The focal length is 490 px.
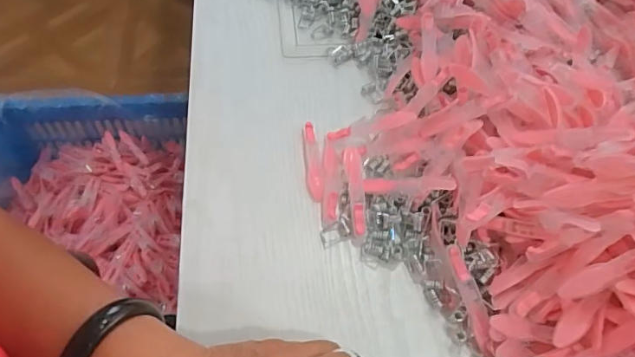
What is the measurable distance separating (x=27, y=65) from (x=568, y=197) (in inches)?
68.20

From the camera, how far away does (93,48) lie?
1.562 meters

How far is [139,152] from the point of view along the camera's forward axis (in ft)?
3.125

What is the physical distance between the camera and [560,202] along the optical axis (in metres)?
0.333

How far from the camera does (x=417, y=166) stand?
1.360 feet

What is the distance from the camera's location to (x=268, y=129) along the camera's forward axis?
0.447 m

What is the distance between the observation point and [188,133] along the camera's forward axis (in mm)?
434

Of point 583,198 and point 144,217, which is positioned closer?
point 583,198

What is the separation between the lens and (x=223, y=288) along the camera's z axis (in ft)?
1.168

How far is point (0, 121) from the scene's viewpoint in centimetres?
90.3

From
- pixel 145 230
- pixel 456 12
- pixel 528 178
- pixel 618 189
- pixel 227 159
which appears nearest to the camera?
pixel 618 189

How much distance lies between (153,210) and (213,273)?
1.831ft

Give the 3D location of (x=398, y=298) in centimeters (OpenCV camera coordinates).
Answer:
(6.0, 8.8, 36.5)

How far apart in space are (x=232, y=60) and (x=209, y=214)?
17.6 cm

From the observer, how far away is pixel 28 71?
159.2cm

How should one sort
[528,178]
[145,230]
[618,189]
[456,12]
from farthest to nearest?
[145,230] → [456,12] → [528,178] → [618,189]

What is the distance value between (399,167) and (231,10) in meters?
0.276

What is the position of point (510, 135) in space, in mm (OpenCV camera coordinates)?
(153, -34, 390)

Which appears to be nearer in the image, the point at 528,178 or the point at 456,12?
the point at 528,178

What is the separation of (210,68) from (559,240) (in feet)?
1.111

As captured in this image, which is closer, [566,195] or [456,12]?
[566,195]

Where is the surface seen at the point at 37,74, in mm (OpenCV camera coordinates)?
(-912, -341, 1581)

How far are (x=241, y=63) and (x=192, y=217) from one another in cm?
17.7
